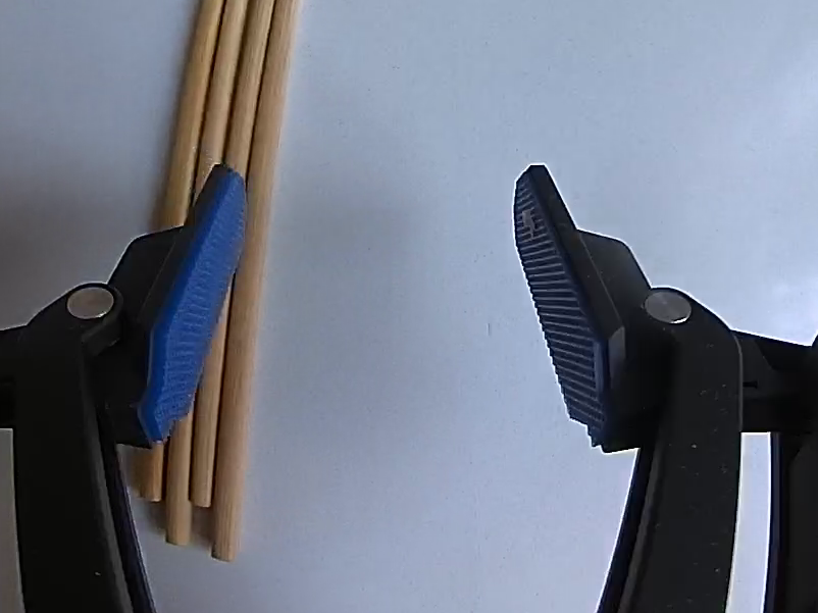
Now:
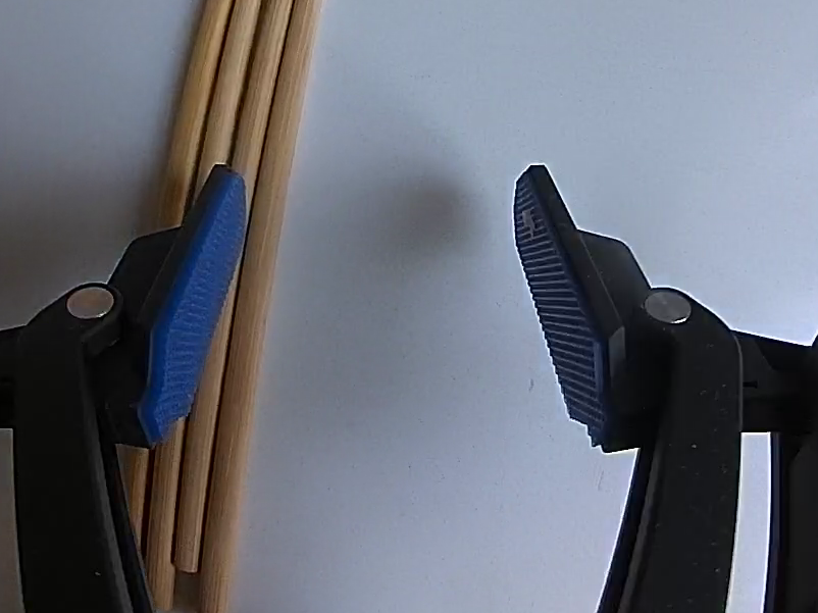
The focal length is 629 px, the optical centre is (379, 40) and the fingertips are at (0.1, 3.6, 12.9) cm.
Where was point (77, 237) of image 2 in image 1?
[91, 228]
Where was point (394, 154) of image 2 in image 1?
[375, 147]
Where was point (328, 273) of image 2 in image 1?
[320, 256]
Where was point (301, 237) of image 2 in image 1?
[290, 228]
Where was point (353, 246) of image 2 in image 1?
[343, 237]
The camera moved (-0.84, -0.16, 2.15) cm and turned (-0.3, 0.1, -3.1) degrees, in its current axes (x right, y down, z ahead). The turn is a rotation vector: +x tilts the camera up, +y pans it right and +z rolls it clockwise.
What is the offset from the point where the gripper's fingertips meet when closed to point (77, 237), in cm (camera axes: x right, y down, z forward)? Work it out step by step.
In image 1: (91, 228)
Lens distortion: too large to triangulate
Depth: about 13.7 cm
Right of the camera: about -7.5 cm
Down from the camera: about 4.9 cm
From the fingertips = (right, down, depth) - fingertips = (-7.5, 4.9, 13.7) - (0.1, 3.6, 12.9) = (-7.6, 1.3, 0.8) cm
If I closed now, would that point be between the fingertips? no
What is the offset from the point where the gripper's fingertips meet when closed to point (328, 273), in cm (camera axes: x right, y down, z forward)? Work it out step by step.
In image 1: (320, 256)
Lens distortion: too large to triangulate
Depth: about 13.1 cm
Right of the camera: about -1.1 cm
Down from the camera: about 5.1 cm
From the fingertips = (right, down, depth) - fingertips = (-1.1, 5.1, 13.1) - (0.1, 3.6, 12.9) = (-1.2, 1.5, 0.2) cm
If I closed now, would that point be between the fingertips? maybe
